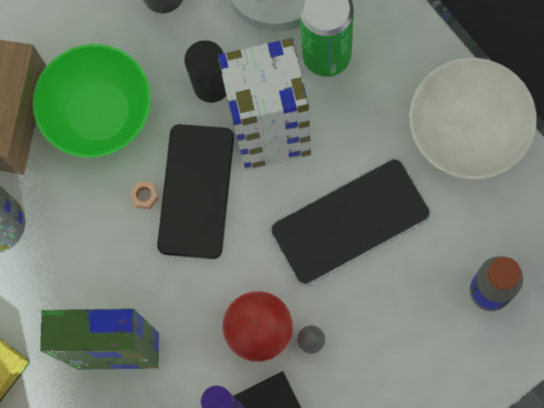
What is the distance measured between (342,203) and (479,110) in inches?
6.98

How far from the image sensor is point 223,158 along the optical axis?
1.340 m

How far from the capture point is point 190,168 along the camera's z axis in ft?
4.393

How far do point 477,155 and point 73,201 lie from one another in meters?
0.430

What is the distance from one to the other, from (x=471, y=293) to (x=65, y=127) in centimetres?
46.3

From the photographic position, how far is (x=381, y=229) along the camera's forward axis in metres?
1.315

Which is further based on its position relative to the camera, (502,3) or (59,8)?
(502,3)

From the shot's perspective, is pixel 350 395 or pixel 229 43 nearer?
pixel 350 395

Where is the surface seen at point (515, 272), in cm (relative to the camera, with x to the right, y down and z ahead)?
(23.0, 6.5, 119.9)

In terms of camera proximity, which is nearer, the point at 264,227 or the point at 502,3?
the point at 264,227

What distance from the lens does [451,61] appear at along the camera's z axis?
4.334 ft

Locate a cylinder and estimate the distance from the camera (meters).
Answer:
(206,70), 1.285 meters

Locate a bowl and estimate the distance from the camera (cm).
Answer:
(473, 118), 134.2 cm

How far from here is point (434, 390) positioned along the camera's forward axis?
128.4 cm

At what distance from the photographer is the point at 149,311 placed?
1.315 m

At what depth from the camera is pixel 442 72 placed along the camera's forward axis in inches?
52.30

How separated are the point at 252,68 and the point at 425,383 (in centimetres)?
37.1

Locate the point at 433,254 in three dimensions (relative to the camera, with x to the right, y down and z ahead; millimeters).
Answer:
(167, 53, 1315)

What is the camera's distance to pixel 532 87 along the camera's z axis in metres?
2.028
